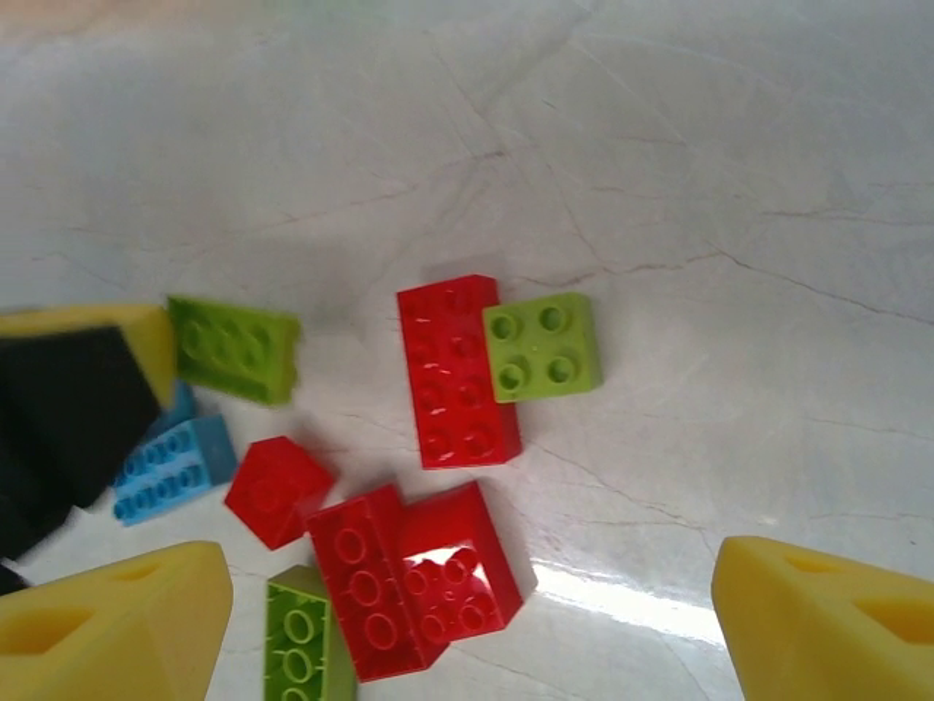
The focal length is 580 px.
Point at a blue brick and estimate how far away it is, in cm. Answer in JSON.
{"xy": [172, 468], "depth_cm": 25.3}
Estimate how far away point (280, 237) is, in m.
0.248
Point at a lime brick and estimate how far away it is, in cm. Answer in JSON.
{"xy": [299, 643], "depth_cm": 22.4}
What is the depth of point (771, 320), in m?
0.171
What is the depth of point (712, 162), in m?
0.176
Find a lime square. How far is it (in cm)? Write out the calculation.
Pixel: (543, 346)
Edge pixels: (490, 355), (595, 340)
Span in pixels = √((595 − 490)² + (355 − 340)²) = 106 px
Real span ≈ 3.4 cm
Distance = focal length × real span ÷ span in pixels = 580 × 3.4 ÷ 106 = 18.6 cm
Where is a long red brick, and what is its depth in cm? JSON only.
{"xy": [456, 373], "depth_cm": 19.4}
